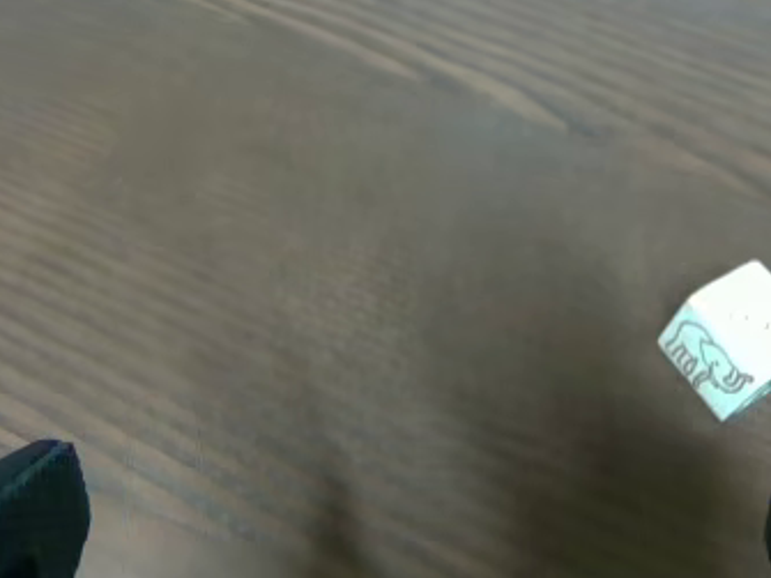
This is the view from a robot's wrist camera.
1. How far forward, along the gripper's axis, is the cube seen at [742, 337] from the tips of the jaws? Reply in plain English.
9.9 cm ahead.
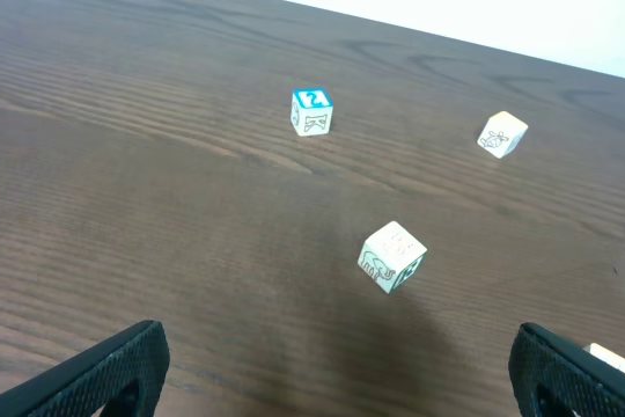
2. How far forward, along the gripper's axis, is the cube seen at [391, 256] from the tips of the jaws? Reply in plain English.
12.7 cm ahead.
